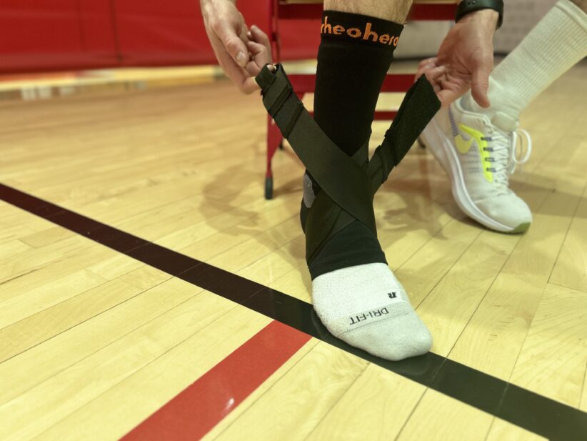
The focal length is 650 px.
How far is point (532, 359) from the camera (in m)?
0.678
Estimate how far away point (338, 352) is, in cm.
68.5
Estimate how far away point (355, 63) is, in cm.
71.6
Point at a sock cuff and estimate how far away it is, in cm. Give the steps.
Pixel: (360, 29)
Edges: (322, 23), (399, 35)
Apparent span = √((399 − 322)² + (35 − 23)²) = 78 px
Real span ≈ 8.5 cm
Distance from the camera = focal length × real span / apparent span = 650 × 8.5 / 78 = 70.8 cm
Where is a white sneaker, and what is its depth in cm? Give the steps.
Pixel: (481, 164)
Edges: (451, 104), (515, 231)
Apparent span = √((515 − 451)² + (231 − 104)²) = 142 px
Real span ≈ 22.3 cm
Distance from the camera = focal length × real span / apparent span = 650 × 22.3 / 142 = 102.1 cm
